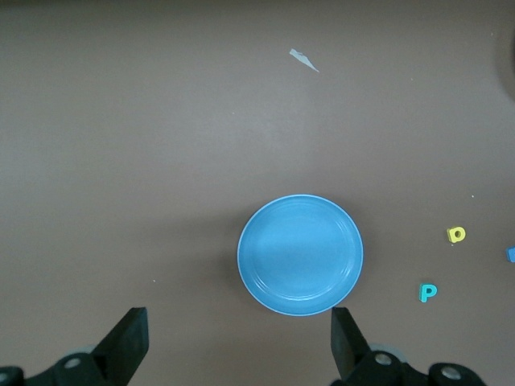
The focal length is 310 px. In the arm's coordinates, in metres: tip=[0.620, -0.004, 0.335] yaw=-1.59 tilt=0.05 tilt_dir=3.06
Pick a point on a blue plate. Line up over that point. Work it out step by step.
Blue plate: at (299, 247)
Where the gripper would land: (254, 206)
Offset right in the image ≈ 0.072 m
Offset up in the image ≈ -0.067 m
Image right, in the arm's axes = (cos(yaw), sin(yaw)) = (cos(-1.59), sin(-1.59)) = (-0.019, -1.000)
Image up, in the arm's axes = (-sin(yaw), cos(yaw)) = (1.000, -0.019)
Move = offset right · image right + offset up · image up = 0.072 · (-0.019, -1.000) + (-0.067) · (1.000, -0.019) = (-0.068, -0.071) m
Goal = tip + move = (0.620, -0.004) + (-0.068, -0.071) = (0.552, -0.075) m
Distance to move = √((-0.068)² + (-0.071)²) = 0.098 m
Lined up already (within 0.02 m)? 0.098 ≥ 0.02, so no
